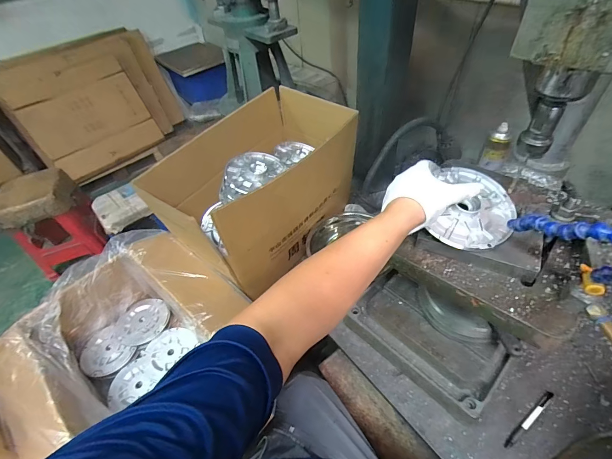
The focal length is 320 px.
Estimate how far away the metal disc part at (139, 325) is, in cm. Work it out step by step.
Edge pixels: (120, 341), (166, 303)
True size ≈ 16.0 cm
Size in pixels = sqrt((166 - 120)^2 + (341 - 303)^2) = 60 px
Depth = focal length * true size / size in pixels = 320 * 16.0 / 60 = 85.3 cm
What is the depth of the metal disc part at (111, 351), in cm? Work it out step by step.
Edge pixels: (79, 367), (117, 330)
True size ≈ 13.5 cm
Size in pixels = sqrt((117 - 79)^2 + (367 - 330)^2) = 53 px
Depth = focal length * true size / size in pixels = 320 * 13.5 / 53 = 81.5 cm
